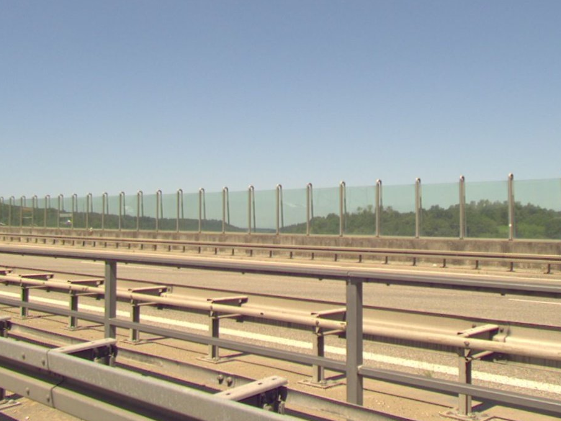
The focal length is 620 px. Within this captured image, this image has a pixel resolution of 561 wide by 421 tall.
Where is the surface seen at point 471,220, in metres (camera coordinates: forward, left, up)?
(24.80, -7.65, -0.38)

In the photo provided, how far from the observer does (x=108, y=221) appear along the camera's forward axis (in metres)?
42.1

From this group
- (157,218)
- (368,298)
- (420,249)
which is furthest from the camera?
(157,218)

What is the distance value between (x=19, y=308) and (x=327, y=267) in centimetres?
1747

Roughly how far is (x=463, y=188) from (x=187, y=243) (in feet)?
56.1

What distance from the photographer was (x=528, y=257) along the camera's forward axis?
21.9m

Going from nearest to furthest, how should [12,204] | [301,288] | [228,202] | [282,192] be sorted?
[301,288], [282,192], [228,202], [12,204]

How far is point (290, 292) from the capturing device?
14671mm

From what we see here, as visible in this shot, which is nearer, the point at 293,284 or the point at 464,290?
the point at 464,290

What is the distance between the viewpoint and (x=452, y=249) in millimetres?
25105

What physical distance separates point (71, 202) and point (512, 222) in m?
31.8

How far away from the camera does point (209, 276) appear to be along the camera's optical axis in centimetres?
2002

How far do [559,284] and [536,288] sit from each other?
7.23 ft

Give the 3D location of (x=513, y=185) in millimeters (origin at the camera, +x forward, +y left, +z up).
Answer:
(23699, -8936, 931)

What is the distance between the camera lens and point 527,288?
55.7 ft

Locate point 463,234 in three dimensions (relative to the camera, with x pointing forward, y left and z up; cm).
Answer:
(2484, -736, -93)

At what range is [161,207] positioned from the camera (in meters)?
38.3

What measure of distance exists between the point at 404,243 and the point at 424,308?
15.0m

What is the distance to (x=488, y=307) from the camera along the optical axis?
39.3 feet

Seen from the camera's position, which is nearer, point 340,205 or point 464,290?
point 464,290

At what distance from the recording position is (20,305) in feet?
34.9

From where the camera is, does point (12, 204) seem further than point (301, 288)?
Yes

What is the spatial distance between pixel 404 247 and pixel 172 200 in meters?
15.9
